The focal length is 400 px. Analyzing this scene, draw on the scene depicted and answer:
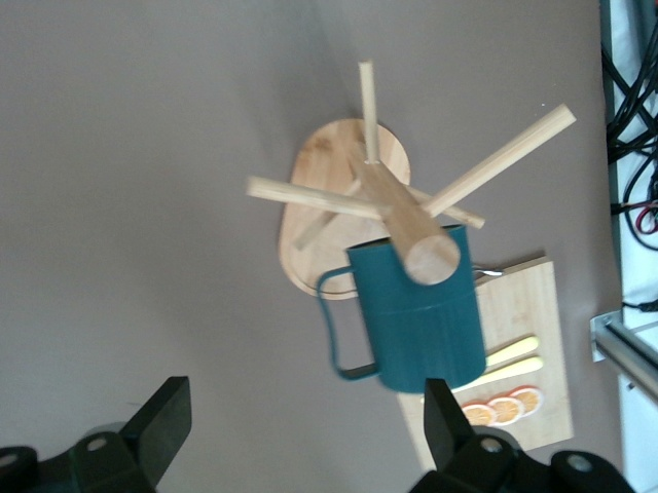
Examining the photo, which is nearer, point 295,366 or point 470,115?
point 470,115

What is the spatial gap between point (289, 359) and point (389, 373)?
0.325 metres

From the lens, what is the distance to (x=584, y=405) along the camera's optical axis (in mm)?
617

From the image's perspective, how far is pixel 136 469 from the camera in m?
0.090

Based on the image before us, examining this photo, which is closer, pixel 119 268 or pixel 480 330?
pixel 480 330

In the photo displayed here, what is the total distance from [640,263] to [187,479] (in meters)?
0.738

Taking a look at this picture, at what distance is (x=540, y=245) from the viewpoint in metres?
0.501

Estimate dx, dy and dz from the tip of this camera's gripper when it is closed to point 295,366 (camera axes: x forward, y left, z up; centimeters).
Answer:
(38.9, 4.1, -9.8)

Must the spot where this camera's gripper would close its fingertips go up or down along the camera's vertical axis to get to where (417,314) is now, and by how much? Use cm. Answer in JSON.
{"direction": "up", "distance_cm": 2.6}

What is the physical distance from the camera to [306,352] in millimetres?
545

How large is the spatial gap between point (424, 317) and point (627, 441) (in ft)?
2.248

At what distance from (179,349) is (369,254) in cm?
39.6

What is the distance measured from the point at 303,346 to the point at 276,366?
50 mm

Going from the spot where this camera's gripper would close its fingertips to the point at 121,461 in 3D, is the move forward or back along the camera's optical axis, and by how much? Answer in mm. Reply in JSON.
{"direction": "back", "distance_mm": 66}

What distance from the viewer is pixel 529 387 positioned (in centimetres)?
57.0

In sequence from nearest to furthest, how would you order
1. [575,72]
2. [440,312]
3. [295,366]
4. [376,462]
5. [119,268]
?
[440,312]
[575,72]
[119,268]
[295,366]
[376,462]

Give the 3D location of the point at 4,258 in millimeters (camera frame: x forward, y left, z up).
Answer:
(464, 385, -9)

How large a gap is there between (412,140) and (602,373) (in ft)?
1.532

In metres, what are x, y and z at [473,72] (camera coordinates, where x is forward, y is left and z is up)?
(0.417, -0.149, 0.188)

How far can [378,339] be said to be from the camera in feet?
0.799

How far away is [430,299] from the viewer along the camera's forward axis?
0.720 feet

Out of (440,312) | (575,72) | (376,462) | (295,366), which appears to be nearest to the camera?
(440,312)

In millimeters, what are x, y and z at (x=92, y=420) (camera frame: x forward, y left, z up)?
(569, 346, -245)

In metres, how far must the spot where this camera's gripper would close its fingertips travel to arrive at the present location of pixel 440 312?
0.095

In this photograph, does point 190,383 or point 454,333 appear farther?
point 190,383

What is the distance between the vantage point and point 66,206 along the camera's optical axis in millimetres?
445

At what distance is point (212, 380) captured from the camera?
0.554 metres
